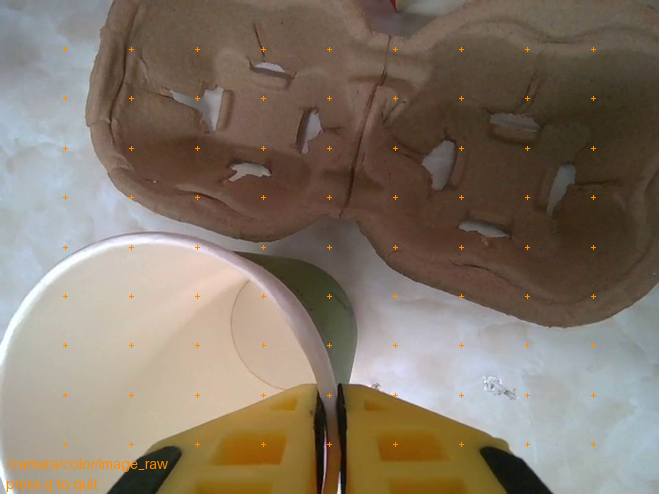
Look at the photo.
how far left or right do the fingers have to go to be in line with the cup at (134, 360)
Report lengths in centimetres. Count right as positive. -6.5
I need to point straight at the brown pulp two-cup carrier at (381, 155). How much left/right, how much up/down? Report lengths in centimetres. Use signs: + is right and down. 1.9, -3.9
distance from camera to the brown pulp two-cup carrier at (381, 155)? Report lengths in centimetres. 15.4
